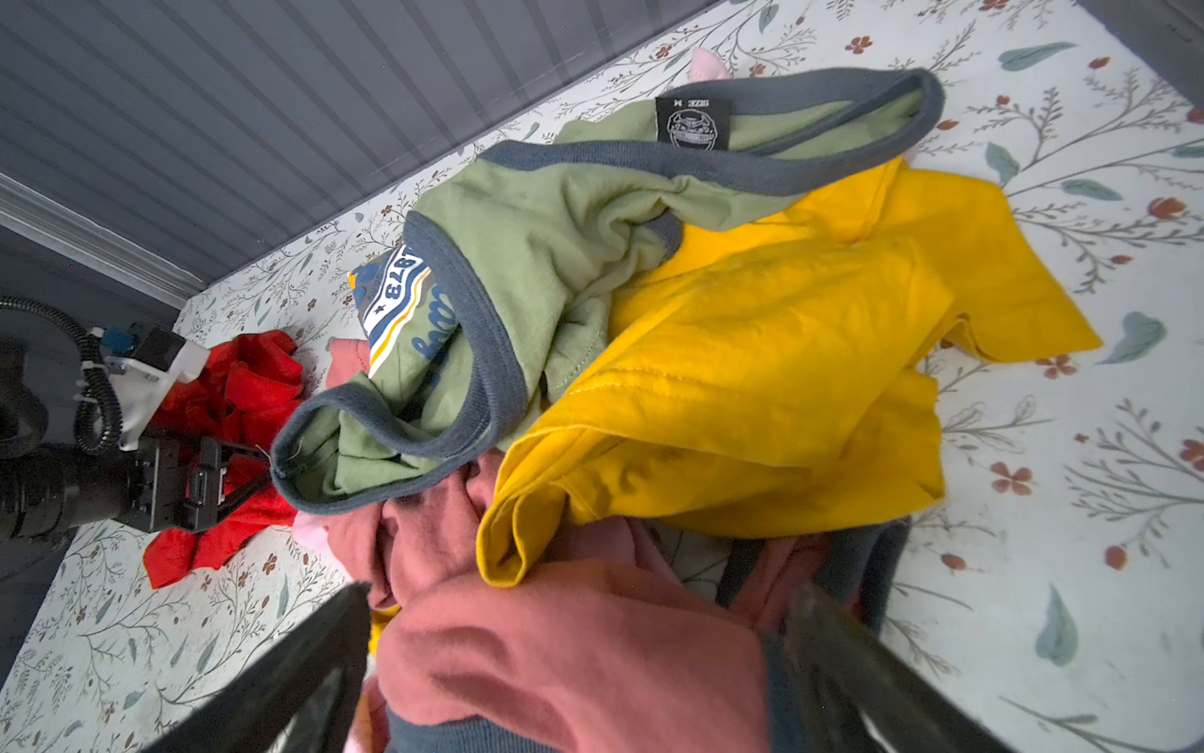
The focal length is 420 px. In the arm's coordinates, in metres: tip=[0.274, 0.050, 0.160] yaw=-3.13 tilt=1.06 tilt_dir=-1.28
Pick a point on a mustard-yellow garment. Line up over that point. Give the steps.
Mustard-yellow garment: pixel (746, 419)
Spot straight below the gripper: (641, 612)
Gap right in the image ≈ 0.041 m
Gap up in the image ≈ 0.054 m
Image right, in the arm's axes = (cos(yaw), sin(yaw)) = (cos(-3.13), sin(-3.13)) = (-1.000, -0.012)
Image up, in the arm's axes = (-sin(yaw), cos(yaw)) = (0.012, -1.000)
Move = gap right * image right + gap up * image up = 0.041 * (-1.000, -0.012) + 0.054 * (0.012, -1.000) = (-0.040, -0.054) m
New position = tip + move = (0.274, 0.050) + (-0.040, -0.054) = (0.234, -0.004) m
Distance to move = sqrt((-0.040)^2 + (-0.054)^2) = 0.067 m
Lined up to begin with (within 0.02 m)? 0.067 >= 0.02, so no
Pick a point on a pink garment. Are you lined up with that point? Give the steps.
Pink garment: pixel (596, 660)
Spot straight below the gripper: (641, 612)
Gap right in the image ≈ -0.013 m
Gap up in the image ≈ -0.011 m
Image right, in the arm's axes = (cos(yaw), sin(yaw)) = (cos(-3.13), sin(-3.13)) = (-1.000, -0.012)
Image up, in the arm's axes = (-sin(yaw), cos(yaw)) = (0.012, -1.000)
Move = gap right * image right + gap up * image up = -0.013 * (-1.000, -0.012) + (-0.011) * (0.012, -1.000) = (0.013, 0.011) m
New position = tip + move = (0.274, 0.050) + (0.013, 0.011) = (0.287, 0.061) m
Distance to move = sqrt(0.013^2 + 0.011^2) = 0.017 m
Lined up (within 0.02 m)? 0.017 < 0.02, so yes
